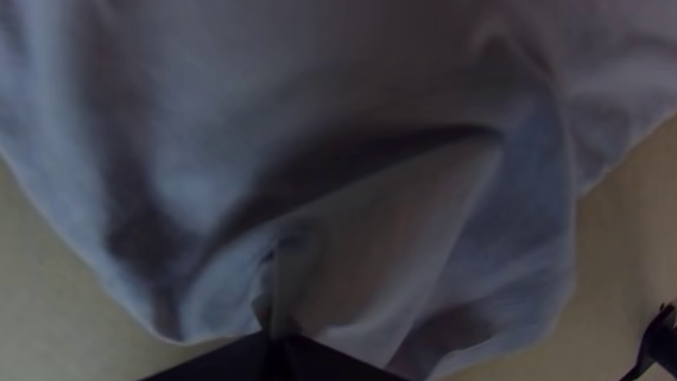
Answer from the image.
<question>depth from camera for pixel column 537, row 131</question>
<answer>6.0 inches</answer>
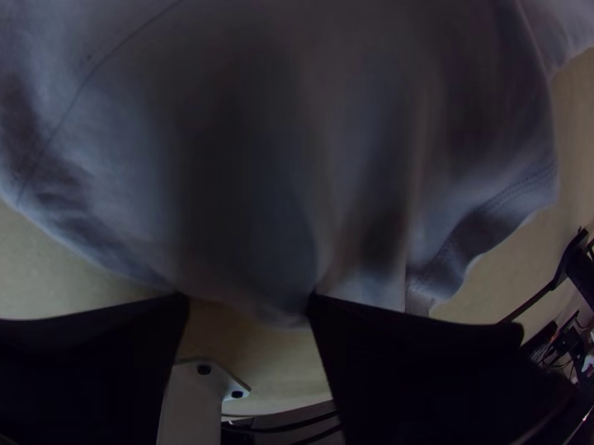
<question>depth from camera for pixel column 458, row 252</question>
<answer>4.3 inches</answer>
